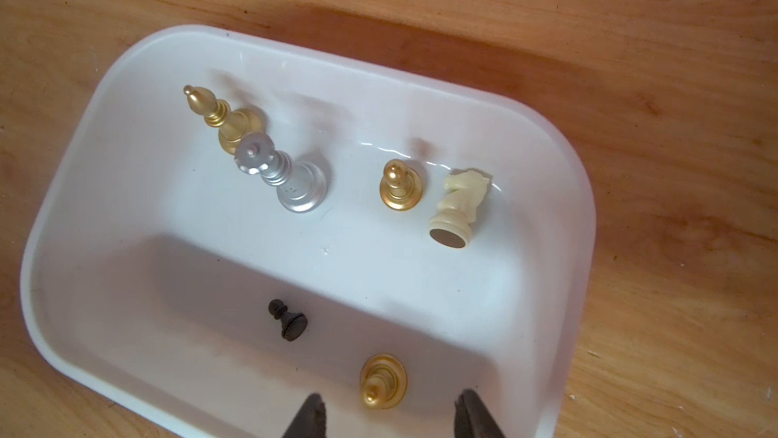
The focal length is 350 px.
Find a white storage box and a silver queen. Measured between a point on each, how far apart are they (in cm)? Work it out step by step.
White storage box: pixel (64, 208), depth: about 17.9 cm
Silver queen: pixel (283, 173), depth: about 18.0 cm
Offset in the image plane: about 11.2 cm
Depth offset = 18.0 - 17.9 = 0.1 cm
Distance = sqrt(offset in the image plane^2 + depth offset^2) = sqrt(11.2^2 + 0.1^2) = 11.2 cm
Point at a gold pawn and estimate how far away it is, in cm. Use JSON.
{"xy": [399, 187], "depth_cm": 20.1}
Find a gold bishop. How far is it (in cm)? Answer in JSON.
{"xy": [221, 116], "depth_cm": 20.6}
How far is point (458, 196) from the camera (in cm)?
19.7
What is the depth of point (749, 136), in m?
0.20
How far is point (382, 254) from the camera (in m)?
0.21
